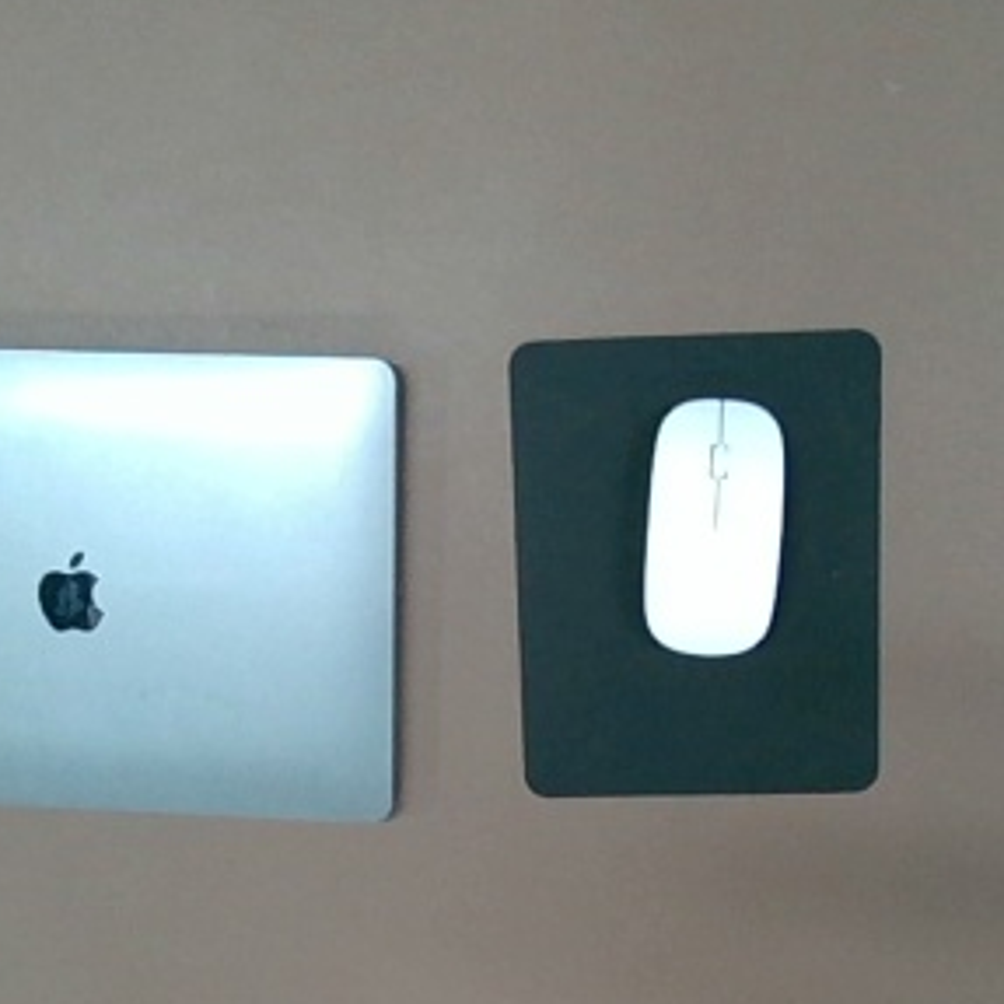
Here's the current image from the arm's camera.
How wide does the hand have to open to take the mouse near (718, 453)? 58 millimeters
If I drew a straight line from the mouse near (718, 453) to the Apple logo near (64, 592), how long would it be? 304 millimeters
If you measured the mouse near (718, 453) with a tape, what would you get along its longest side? 113 millimeters
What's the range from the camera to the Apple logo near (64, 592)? 621 millimeters
